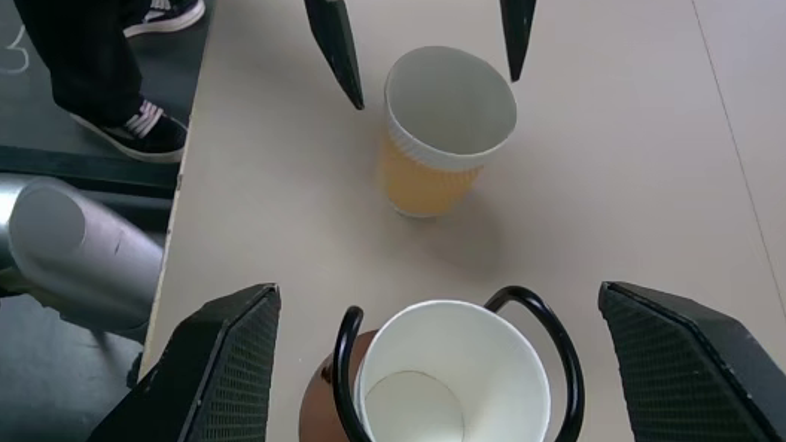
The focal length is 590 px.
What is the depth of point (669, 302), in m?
0.086
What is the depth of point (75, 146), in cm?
116.2
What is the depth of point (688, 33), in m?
0.484
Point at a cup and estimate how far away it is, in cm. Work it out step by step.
Location: (450, 103)
Endpoints: (441, 212), (455, 49)
Apparent span = √((455 − 441)² + (212 − 49)²) = 164 px
Actual span ≈ 9.3 cm
Depth = focal length × actual span / apparent span = 590 × 9.3 / 164 = 33.5 cm
